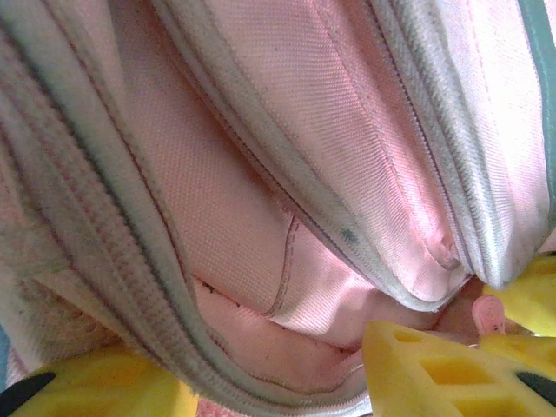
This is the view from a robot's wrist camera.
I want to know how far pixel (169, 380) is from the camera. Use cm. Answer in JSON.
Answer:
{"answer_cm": 6.7}
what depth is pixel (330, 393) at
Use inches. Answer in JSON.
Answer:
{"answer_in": 3.9}
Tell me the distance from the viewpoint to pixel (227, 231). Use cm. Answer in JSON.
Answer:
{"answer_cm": 8.6}
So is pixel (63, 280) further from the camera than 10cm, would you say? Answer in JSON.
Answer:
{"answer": false}
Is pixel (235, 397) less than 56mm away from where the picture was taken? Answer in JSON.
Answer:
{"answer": false}
